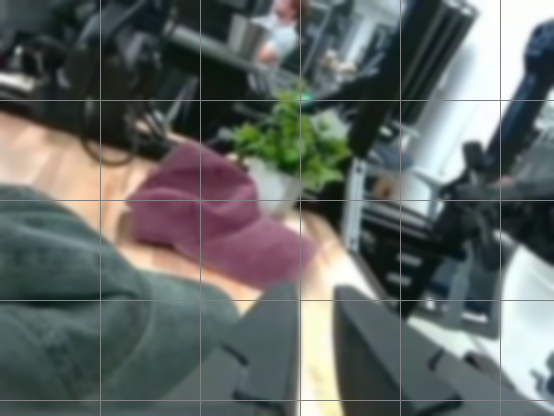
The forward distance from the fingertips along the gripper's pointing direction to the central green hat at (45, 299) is 185 millimetres.
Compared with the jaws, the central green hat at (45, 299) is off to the left.
